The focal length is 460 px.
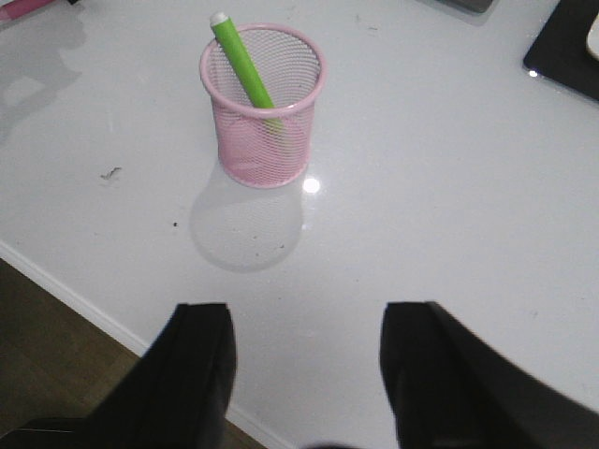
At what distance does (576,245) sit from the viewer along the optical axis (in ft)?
1.26

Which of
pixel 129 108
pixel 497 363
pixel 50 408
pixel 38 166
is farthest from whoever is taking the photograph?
pixel 50 408

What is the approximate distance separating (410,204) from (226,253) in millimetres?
160

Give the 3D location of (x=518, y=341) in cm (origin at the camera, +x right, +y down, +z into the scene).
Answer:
(16.4, 9.5, 34.3)

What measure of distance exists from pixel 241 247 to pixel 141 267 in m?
0.08

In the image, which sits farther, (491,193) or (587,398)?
(491,193)

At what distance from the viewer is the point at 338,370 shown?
325 mm

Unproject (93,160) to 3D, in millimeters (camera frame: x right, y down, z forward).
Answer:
(-174, -46, 396)

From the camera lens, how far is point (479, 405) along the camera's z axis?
0.254ft

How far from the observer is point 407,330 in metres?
0.10

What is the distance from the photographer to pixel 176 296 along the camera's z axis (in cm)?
34.3

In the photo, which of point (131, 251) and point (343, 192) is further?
point (343, 192)

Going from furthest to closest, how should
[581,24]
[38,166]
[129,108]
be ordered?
[581,24]
[129,108]
[38,166]

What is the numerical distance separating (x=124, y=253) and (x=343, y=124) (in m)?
0.22

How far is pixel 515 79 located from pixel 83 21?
444mm

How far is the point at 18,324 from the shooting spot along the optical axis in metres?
1.02

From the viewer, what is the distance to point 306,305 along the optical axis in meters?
0.35

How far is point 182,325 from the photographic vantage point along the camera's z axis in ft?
0.33

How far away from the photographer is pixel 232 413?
0.31m

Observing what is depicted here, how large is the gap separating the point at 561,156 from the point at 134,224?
38.3cm

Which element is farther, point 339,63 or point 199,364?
point 339,63

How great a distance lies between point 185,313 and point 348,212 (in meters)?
0.29

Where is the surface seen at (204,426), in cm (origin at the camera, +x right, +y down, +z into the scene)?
(-1.6, 3.7, 8.1)
